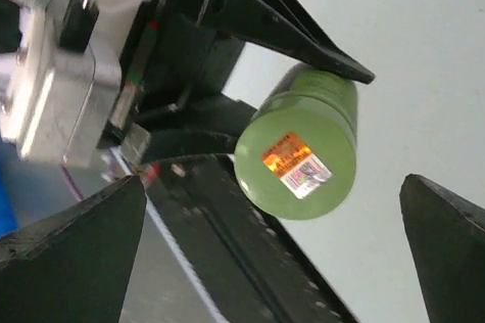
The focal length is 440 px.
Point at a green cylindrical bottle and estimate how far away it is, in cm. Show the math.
Pixel: (296, 162)
Opposite edges: (248, 126), (356, 162)
Span in the image = √((356 − 248)² + (162 − 126)²) = 114 px
Physical span ≈ 4.5 cm
Distance from the camera = focal length × physical span ÷ span in the image = 440 × 4.5 ÷ 114 = 17.4 cm
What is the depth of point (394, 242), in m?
0.437
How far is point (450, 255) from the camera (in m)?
0.108
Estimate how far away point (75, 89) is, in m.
0.140
